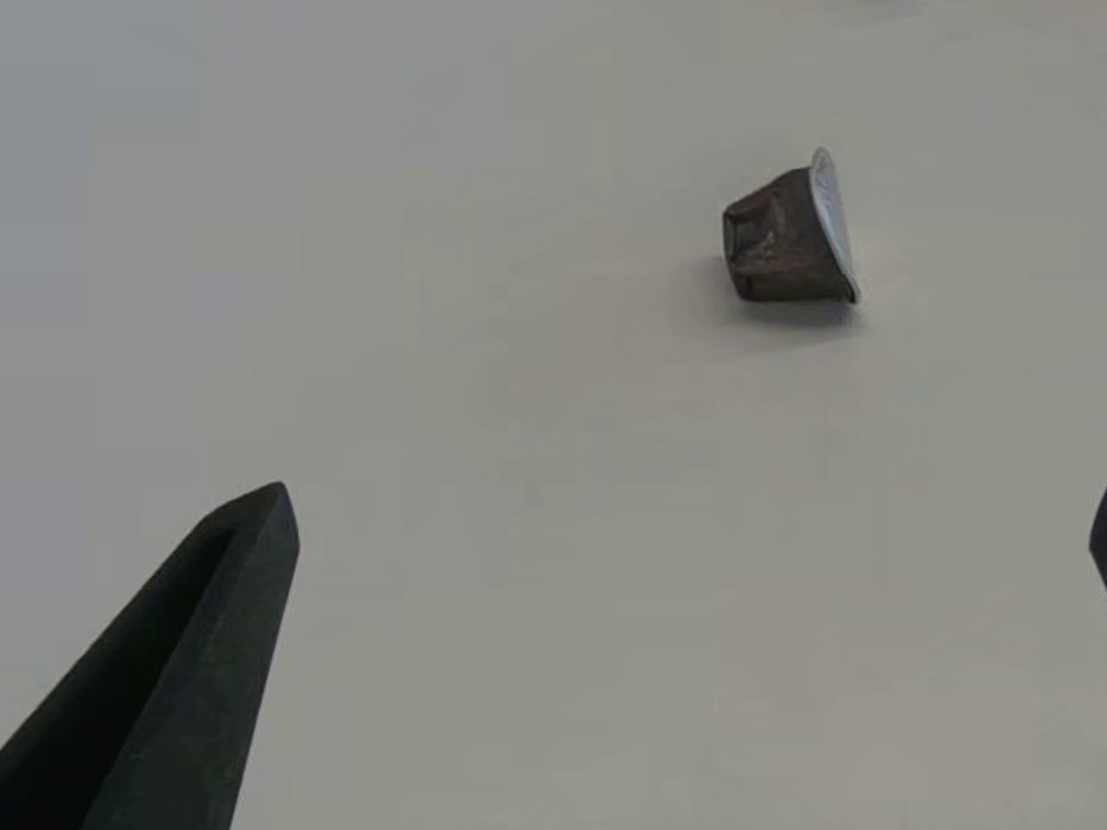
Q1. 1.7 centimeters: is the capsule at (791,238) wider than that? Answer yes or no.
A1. yes

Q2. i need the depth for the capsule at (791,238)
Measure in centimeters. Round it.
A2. 24

